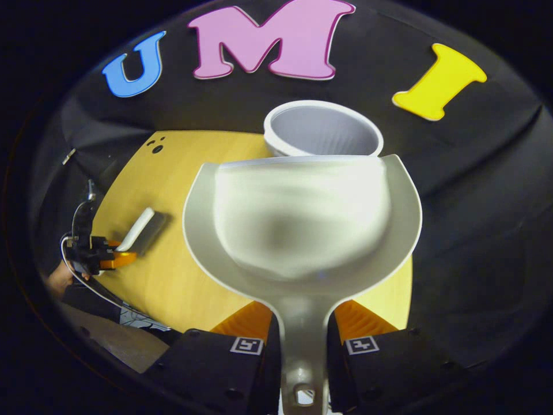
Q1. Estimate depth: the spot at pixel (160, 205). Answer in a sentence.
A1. The spot at pixel (160, 205) sits 48.5 cm from the camera.

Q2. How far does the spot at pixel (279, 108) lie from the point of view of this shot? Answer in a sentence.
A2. Relative to the camera, the spot at pixel (279, 108) sits at a depth of 34.6 cm.

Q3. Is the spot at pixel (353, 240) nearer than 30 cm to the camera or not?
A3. Yep

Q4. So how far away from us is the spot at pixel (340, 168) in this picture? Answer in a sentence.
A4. The spot at pixel (340, 168) lies at roughly 16.7 cm from the camera.

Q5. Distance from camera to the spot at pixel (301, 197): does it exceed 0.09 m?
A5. Yep

